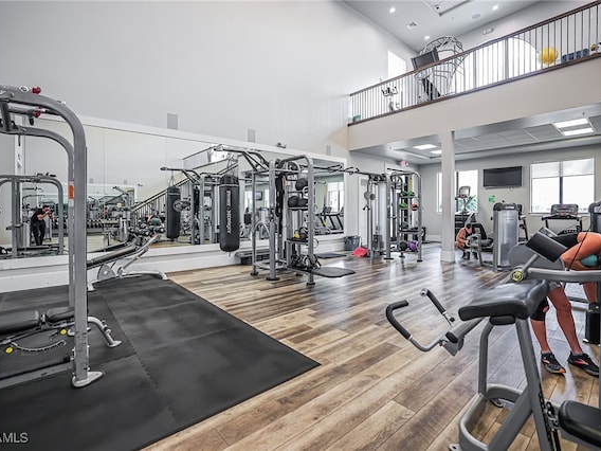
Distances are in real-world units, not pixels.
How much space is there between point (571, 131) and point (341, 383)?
9.07 metres

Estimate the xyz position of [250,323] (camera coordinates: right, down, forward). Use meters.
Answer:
(-0.51, 0.99, 3.08)

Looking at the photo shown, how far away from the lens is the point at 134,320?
3.14 meters

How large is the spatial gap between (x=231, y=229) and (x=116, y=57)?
11.5 feet

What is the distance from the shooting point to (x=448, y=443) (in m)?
1.50

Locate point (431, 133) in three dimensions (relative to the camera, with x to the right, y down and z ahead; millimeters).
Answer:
(3043, -2141, 7224)

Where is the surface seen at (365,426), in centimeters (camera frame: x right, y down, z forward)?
(34, 105, 161)

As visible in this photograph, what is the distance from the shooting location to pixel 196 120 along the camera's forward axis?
6088mm

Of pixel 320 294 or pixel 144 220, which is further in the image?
pixel 144 220

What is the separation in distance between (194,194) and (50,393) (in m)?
5.31

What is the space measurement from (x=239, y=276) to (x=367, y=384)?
3579mm

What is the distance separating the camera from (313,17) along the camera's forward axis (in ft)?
27.0

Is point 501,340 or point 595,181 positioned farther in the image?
point 595,181

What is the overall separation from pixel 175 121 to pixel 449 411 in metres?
6.01

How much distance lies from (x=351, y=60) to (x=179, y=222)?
7.02m

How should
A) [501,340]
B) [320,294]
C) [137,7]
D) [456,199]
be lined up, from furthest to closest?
[456,199], [137,7], [320,294], [501,340]

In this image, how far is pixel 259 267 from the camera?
17.7 ft

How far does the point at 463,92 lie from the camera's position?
6592 millimetres

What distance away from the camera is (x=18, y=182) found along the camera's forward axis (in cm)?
432

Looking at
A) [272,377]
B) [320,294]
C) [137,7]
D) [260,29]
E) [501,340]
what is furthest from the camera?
[260,29]

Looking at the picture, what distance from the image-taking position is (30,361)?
7.44ft

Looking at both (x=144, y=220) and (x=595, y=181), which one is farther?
(x=595, y=181)

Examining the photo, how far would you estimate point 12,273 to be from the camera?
4255mm
